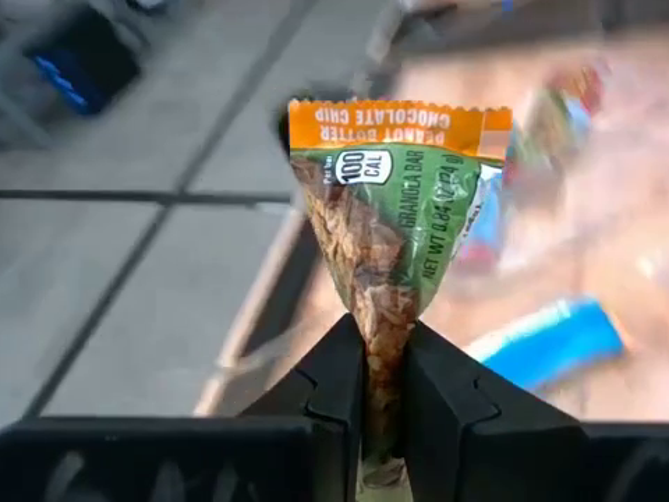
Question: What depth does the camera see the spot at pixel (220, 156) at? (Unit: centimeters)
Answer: 205.4 centimeters

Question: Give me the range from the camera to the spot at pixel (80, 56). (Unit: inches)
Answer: 104.0 inches

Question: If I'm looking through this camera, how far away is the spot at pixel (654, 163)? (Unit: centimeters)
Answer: 28.9 centimeters

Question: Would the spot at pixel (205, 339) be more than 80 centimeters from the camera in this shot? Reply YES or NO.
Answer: YES

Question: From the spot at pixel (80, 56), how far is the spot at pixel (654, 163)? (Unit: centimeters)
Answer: 309.6 centimeters

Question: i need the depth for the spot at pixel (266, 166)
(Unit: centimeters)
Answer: 188.2 centimeters

